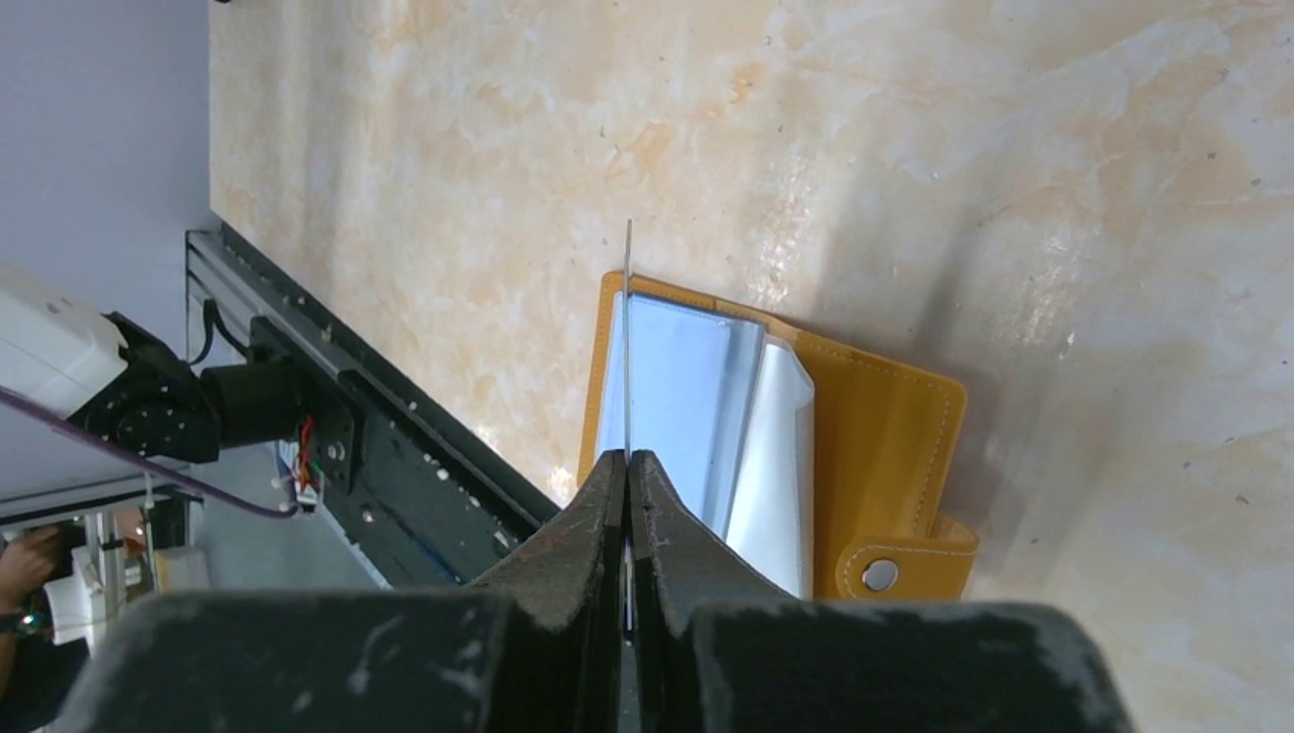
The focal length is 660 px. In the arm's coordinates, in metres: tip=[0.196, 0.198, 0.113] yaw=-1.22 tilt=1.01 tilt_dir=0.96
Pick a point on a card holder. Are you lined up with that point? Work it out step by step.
Card holder: pixel (891, 550)
Spot straight below the gripper: (795, 419)
Gap right in the picture ≈ 0.039 m
Gap up in the picture ≈ -0.027 m
Picture right, in the arm's axes = (cos(yaw), sin(yaw)) = (cos(-1.22), sin(-1.22)) = (0.344, -0.939)
Picture up, in the arm's axes = (-sin(yaw), cos(yaw)) = (0.939, 0.344)
Move = gap right · picture right + gap up · picture up = 0.039 · (0.344, -0.939) + (-0.027) · (0.939, 0.344) = (-0.012, -0.046) m
Target = tip + move = (0.196, 0.198) + (-0.012, -0.046) = (0.184, 0.152) m
Length of the move = √((-0.012)² + (-0.046)²) = 0.048 m
Lined up (within 0.02 m)? 0.048 ≥ 0.02, so no
